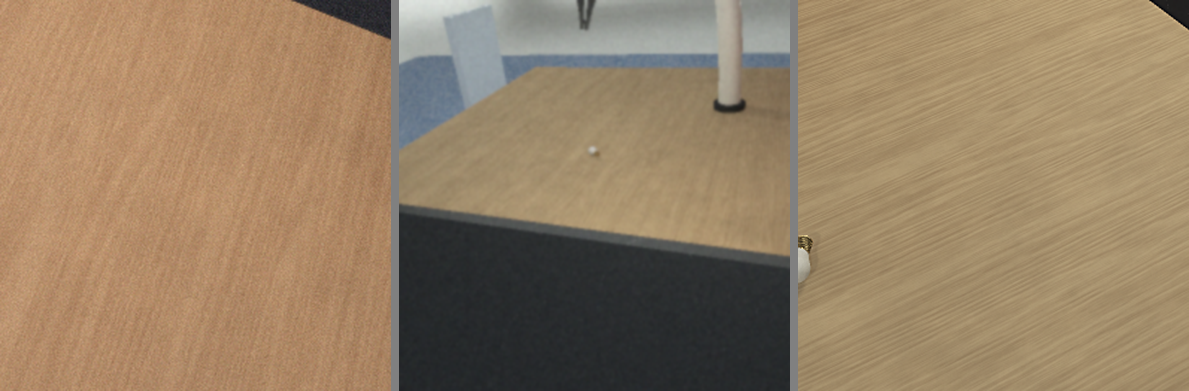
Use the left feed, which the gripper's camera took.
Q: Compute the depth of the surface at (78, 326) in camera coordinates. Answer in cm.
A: 38.9 cm
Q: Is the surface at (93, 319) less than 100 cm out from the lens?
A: yes
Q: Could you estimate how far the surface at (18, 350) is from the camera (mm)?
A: 372 mm
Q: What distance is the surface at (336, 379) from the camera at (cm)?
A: 42.8 cm
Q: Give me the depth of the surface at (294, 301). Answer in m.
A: 0.441 m
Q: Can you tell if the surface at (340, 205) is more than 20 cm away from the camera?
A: yes
